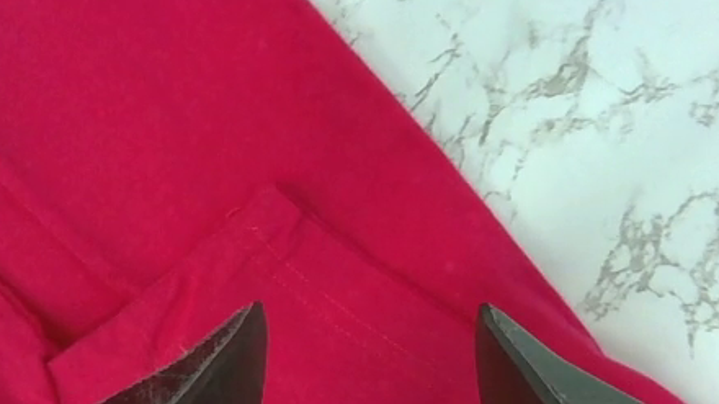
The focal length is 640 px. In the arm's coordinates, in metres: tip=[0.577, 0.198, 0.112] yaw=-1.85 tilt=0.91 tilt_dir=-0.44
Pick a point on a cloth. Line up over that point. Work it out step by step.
Cloth: pixel (125, 143)
Where the gripper would land: (321, 299)
Error right in the image: about -0.069 m
Error up in the image: about 0.056 m
Image right, in the arm's axes = (cos(yaw), sin(yaw)) = (cos(-1.85), sin(-1.85)) = (-0.276, -0.961)
Image up, in the arm's axes = (-sin(yaw), cos(yaw)) = (0.961, -0.276)
Move = error right * image right + error up * image up = -0.069 * (-0.276, -0.961) + 0.056 * (0.961, -0.276) = (0.073, 0.051) m
Target = tip + move = (0.577, 0.198) + (0.073, 0.051) = (0.650, 0.249) m
Length of the move = sqrt(0.073^2 + 0.051^2) = 0.089 m
Lined up before moving (within 0.02 m)? 0.089 >= 0.02, so no
